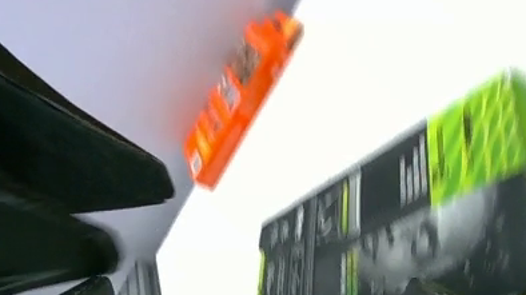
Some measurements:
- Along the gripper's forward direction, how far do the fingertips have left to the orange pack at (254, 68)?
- 37.5 cm
